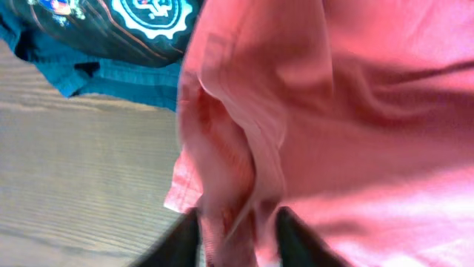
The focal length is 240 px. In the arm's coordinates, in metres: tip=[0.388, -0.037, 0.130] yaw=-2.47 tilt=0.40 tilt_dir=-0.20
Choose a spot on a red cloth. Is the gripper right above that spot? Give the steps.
Red cloth: at (326, 90)
Going straight down, the gripper lands at: (270, 158)
Gap right in the image ≈ 0.040 m
Gap up in the image ≈ 0.054 m
Image right, in the arm's axes = (cos(yaw), sin(yaw)) = (cos(-2.47), sin(-2.47)) = (-0.783, -0.622)
Image up, in the arm's axes = (-sin(yaw), cos(yaw)) = (0.622, -0.783)
Move = gap right × image right + gap up × image up = 0.040 × (-0.783, -0.622) + 0.054 × (0.622, -0.783) = (0.002, -0.067) m
Goal = tip + move = (0.388, -0.037) + (0.002, -0.067) = (0.390, -0.104) m
Length of the move = √(0.002² + (-0.067)²) = 0.067 m
Lined up (within 0.02 m)? 0.067 ≥ 0.02, so no
